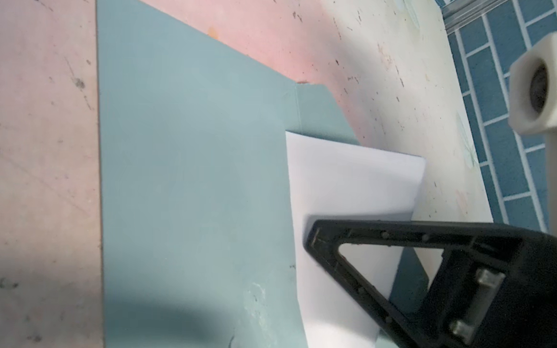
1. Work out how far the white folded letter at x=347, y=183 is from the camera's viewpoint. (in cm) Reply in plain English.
From the lens, the white folded letter at x=347, y=183 is about 17.3cm away.
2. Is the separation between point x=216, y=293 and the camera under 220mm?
yep
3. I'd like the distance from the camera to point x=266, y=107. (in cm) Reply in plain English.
Point x=266, y=107 sits 17.0cm from the camera.
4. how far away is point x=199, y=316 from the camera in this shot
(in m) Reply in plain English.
Point x=199, y=316 is at a depth of 0.105m.
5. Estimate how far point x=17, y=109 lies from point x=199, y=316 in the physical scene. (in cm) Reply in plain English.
The vector from point x=199, y=316 to point x=17, y=109 has a length of 8.0cm.
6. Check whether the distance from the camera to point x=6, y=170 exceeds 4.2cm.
yep
